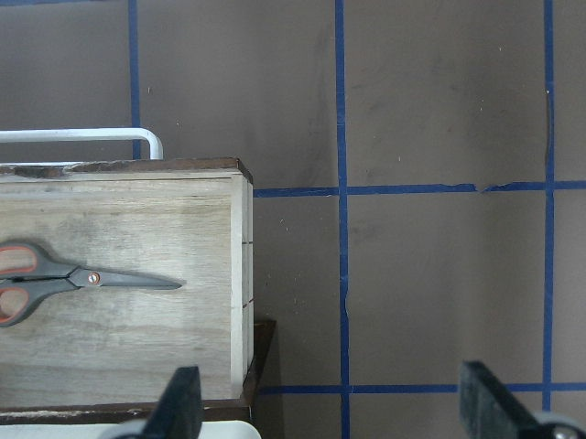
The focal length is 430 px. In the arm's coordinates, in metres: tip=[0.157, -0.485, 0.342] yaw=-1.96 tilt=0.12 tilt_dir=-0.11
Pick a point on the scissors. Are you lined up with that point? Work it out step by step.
Scissors: at (31, 276)
Going straight down, the gripper lands at: (318, 272)
Gap right in the picture ≈ -0.264 m
Gap up in the picture ≈ 0.015 m
Picture right, in the arm's axes = (cos(yaw), sin(yaw)) = (cos(-1.96), sin(-1.96)) = (-0.379, -0.925)
Picture up, in the arm's axes = (-sin(yaw), cos(yaw)) = (0.925, -0.379)
Move = gap right × picture right + gap up × picture up = -0.264 × (-0.379, -0.925) + 0.015 × (0.925, -0.379) = (0.114, 0.239) m
New position = tip + move = (0.157, -0.485) + (0.114, 0.239) = (0.271, -0.246) m
Distance to move = √(0.114² + 0.239²) = 0.265 m
Lined up (within 0.02 m)? 0.265 ≥ 0.02, so no
